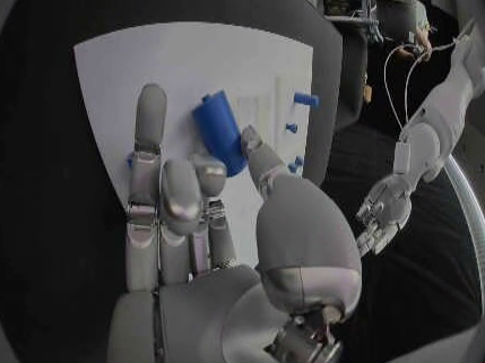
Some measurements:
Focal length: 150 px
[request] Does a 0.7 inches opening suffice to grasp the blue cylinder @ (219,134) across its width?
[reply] no
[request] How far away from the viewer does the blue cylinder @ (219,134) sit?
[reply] 4.9 inches
